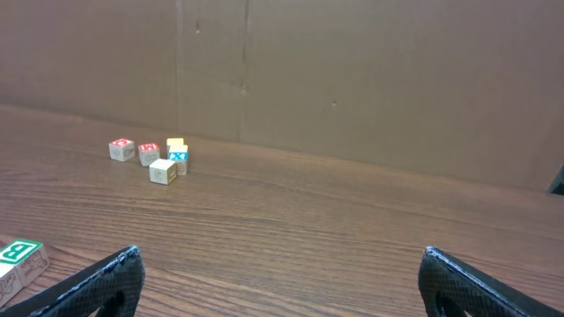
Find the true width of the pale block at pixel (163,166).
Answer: ~4.0 centimeters
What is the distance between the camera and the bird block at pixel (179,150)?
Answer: ~50.8 centimeters
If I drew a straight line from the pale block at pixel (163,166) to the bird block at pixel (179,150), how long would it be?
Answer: ~6.4 centimeters
